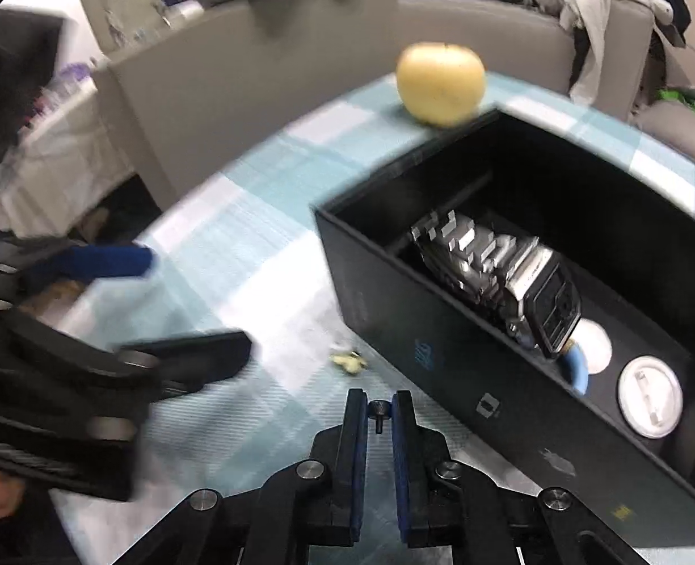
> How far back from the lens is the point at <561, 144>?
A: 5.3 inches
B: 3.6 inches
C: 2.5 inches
A
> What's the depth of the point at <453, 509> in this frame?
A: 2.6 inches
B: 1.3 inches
A
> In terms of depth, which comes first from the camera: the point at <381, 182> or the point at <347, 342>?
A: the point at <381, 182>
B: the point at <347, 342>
A
